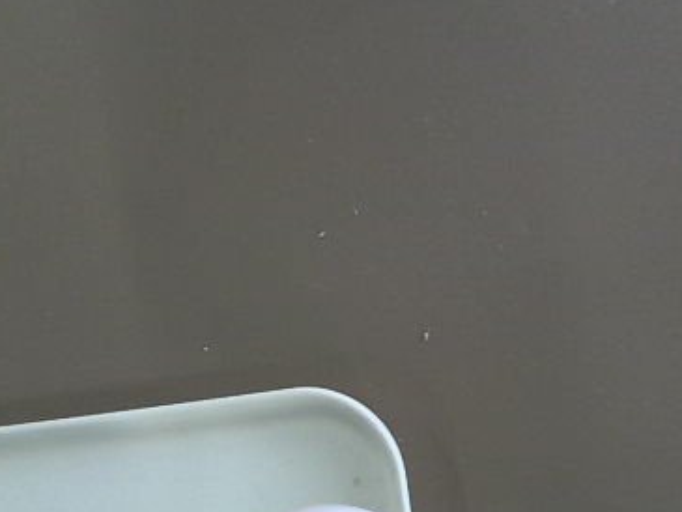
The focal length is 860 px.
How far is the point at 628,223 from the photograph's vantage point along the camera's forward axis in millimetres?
288

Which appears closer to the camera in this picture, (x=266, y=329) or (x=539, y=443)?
(x=539, y=443)

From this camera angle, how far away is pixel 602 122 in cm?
29.2

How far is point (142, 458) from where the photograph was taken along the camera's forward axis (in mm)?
332

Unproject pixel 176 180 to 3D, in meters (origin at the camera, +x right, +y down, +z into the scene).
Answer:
(-0.062, -0.029, 0.335)

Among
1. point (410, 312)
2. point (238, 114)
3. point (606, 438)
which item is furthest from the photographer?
point (238, 114)

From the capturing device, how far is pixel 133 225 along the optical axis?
339 mm

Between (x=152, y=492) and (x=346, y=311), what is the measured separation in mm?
102

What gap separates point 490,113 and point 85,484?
8.19 inches

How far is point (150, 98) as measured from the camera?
0.340 meters

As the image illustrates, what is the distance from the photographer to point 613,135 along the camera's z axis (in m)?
0.291

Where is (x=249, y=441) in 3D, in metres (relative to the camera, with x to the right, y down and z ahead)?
(-0.034, 0.069, 0.320)

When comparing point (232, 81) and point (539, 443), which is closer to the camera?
point (539, 443)

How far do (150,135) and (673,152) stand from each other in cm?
19.2

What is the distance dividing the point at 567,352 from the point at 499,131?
80mm

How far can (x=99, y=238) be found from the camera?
34.3 centimetres

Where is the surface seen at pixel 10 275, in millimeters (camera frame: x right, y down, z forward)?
(-131, 8, 353)

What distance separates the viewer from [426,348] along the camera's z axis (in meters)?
0.305

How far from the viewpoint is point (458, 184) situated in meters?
0.305

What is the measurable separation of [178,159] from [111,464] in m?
0.119

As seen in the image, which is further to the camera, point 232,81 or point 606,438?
point 232,81

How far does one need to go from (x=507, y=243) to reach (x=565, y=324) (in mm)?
34

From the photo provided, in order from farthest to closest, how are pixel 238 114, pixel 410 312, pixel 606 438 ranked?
pixel 238 114
pixel 410 312
pixel 606 438
